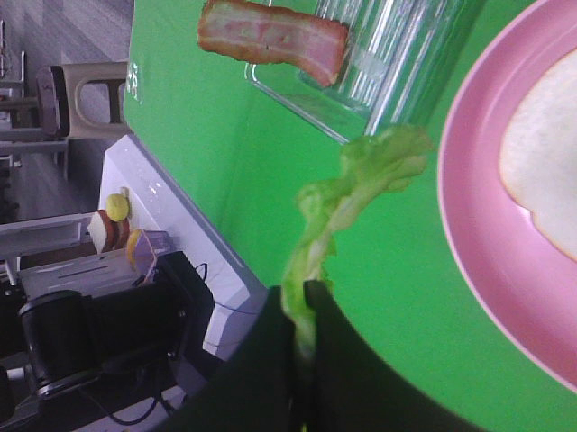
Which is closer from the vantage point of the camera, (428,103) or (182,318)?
(428,103)

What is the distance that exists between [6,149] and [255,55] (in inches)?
140.02

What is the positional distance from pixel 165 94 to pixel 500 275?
0.462 metres

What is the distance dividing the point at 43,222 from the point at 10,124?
2.845 meters

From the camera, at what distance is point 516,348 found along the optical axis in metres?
0.277

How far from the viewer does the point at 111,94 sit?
1978 mm

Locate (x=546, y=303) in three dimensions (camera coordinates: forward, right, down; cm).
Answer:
(25.2, 14.3, 5.8)

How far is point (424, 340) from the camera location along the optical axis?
32.6 cm

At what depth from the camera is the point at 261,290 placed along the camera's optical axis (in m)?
1.029

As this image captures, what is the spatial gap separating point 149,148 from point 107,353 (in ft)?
0.934

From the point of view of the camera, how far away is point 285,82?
15.86 inches

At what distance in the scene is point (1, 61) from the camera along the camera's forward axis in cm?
429.9

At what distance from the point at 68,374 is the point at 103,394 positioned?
97mm

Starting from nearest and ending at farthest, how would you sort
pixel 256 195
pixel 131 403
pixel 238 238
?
pixel 256 195
pixel 238 238
pixel 131 403

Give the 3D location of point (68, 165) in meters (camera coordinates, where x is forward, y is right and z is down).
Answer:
(3.375, -1.637, -0.255)

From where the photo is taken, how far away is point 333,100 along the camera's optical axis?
0.366 m

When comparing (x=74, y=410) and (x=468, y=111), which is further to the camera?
(x=74, y=410)

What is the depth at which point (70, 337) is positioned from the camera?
45.7 cm

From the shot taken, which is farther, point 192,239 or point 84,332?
point 192,239

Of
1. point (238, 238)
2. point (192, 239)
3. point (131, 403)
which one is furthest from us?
point (192, 239)

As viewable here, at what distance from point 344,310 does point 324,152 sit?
0.136 meters

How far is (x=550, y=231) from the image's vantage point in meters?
0.234

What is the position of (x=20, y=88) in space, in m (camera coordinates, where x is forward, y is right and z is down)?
(4.096, -2.413, -0.999)
